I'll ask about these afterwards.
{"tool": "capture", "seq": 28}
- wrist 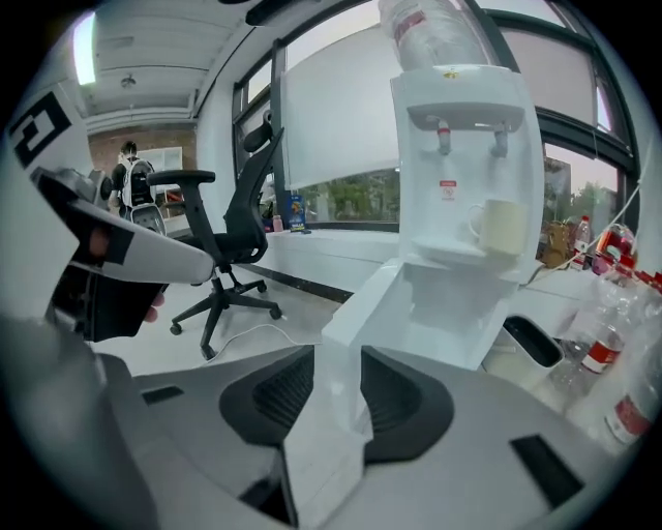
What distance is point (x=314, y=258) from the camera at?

917 millimeters

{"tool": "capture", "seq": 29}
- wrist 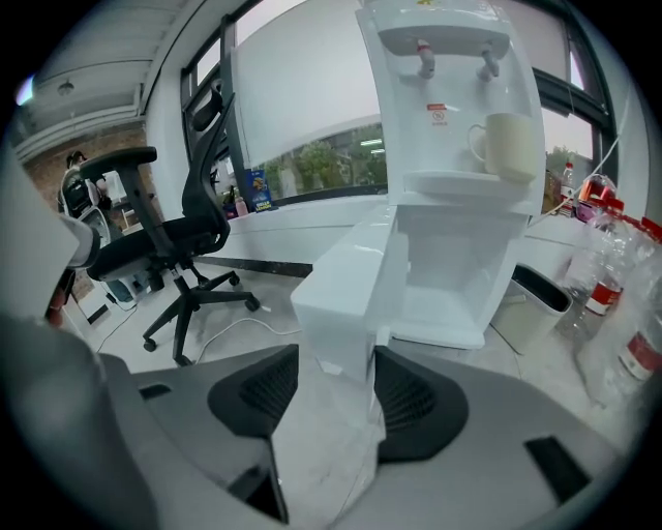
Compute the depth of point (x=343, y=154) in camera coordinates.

792 millimeters

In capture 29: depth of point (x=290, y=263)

881 millimeters

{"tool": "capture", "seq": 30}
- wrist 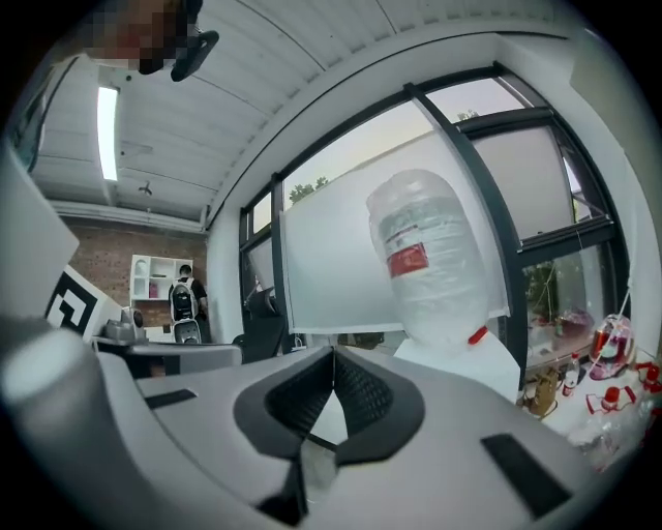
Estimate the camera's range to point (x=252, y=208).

2080 millimeters

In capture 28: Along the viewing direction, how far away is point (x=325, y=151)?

1007 millimeters

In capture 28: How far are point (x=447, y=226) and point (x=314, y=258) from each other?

724 millimeters

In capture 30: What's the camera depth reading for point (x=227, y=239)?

1919 millimeters

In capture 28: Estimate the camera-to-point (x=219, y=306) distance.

708 millimeters

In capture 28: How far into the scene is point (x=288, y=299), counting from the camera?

991 millimeters

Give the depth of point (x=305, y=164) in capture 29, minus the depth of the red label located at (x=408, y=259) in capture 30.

577 millimeters

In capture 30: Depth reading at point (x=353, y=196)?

1104 millimeters

